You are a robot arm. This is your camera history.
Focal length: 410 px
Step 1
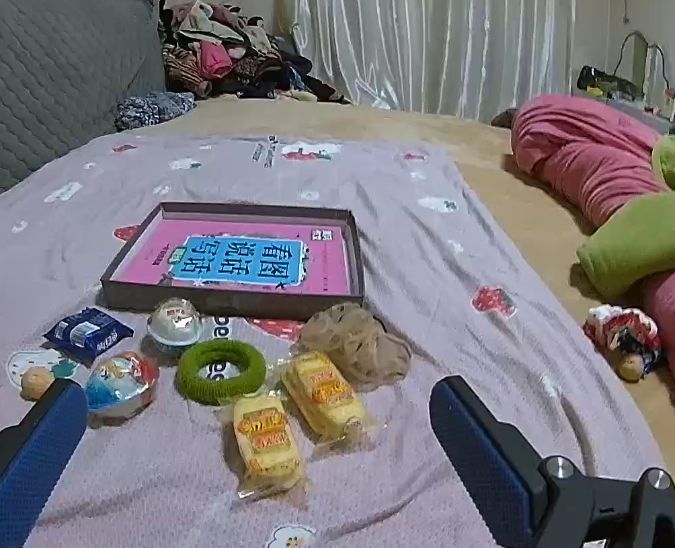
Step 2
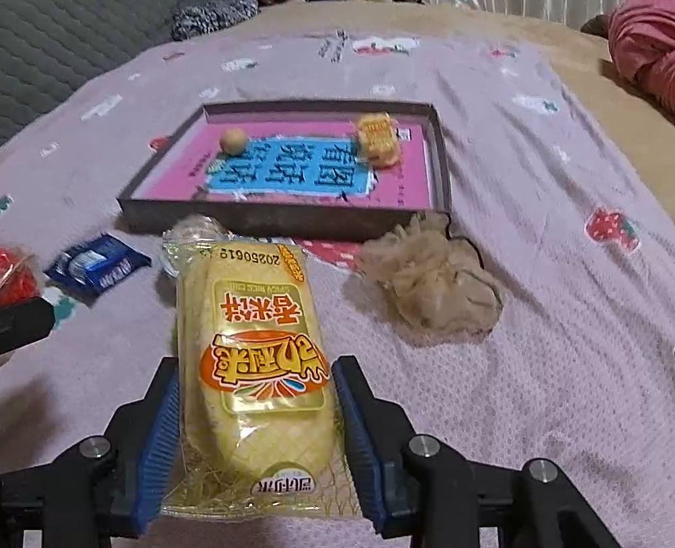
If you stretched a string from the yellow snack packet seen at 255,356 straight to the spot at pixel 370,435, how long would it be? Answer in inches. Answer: I'd say 1.5 inches.
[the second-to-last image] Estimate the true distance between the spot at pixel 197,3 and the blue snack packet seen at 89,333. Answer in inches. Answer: My estimate is 85.1 inches.
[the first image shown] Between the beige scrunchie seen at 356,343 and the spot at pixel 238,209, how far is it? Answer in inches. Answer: Close to 14.0 inches.
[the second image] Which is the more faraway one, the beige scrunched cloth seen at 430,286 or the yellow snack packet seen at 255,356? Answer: The beige scrunched cloth is deeper.
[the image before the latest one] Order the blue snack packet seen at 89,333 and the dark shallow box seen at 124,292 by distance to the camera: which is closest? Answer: Pretty sure it's the blue snack packet.
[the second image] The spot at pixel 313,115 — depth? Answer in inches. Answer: Its depth is about 19.6 inches.
